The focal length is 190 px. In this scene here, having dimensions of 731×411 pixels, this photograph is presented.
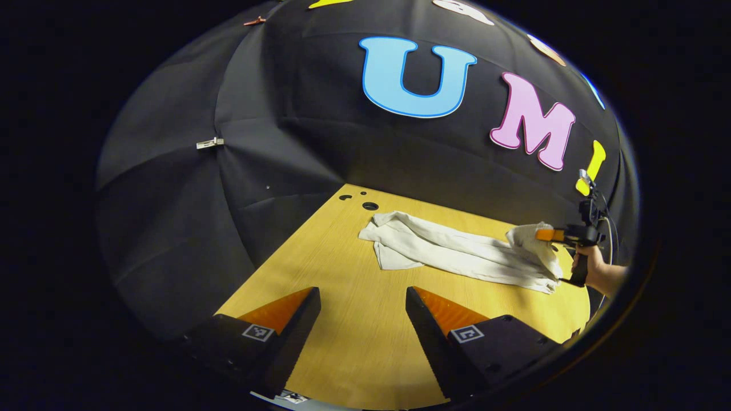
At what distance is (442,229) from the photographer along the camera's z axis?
1.764ft

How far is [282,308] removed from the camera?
0.335 feet

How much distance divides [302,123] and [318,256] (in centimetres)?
48.8

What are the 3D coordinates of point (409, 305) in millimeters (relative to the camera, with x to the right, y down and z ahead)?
(38, 94, 135)

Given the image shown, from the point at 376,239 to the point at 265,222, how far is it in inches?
19.33

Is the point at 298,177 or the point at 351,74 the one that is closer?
the point at 351,74

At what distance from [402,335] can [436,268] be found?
0.212m

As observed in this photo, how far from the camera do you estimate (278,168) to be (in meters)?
0.612

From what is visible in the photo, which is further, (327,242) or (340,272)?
(327,242)

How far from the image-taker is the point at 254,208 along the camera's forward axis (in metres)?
0.630

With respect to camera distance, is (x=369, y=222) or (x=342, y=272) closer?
(x=342, y=272)

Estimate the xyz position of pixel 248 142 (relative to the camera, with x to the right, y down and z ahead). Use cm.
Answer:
(-40.8, -27.0, 50.7)

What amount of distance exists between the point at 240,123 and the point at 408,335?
31.70 inches

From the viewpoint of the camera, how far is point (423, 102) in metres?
0.400

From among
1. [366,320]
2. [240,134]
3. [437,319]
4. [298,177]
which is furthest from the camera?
[298,177]

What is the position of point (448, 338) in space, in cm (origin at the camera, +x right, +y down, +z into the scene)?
(4.4, 7.7, 6.6)

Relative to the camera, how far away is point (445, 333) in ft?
0.236

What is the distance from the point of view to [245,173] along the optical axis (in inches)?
21.92

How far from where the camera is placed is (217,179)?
1.597ft

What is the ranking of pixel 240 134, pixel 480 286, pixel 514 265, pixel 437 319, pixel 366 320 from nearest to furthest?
pixel 437 319 < pixel 366 320 < pixel 480 286 < pixel 514 265 < pixel 240 134

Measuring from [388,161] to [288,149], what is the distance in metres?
0.365

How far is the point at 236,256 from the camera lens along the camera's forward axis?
23.99 inches

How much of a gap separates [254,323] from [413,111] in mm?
560
